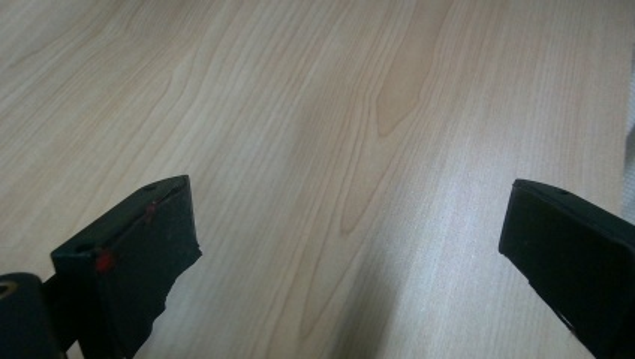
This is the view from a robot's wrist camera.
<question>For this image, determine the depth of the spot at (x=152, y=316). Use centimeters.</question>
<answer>7</answer>
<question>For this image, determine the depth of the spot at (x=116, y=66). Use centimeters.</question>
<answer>20</answer>
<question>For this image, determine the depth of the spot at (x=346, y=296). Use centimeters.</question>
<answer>15</answer>
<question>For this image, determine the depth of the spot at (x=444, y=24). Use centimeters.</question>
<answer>21</answer>
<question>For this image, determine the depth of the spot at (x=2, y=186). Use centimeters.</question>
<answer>17</answer>
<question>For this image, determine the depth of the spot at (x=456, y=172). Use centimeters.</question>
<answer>17</answer>
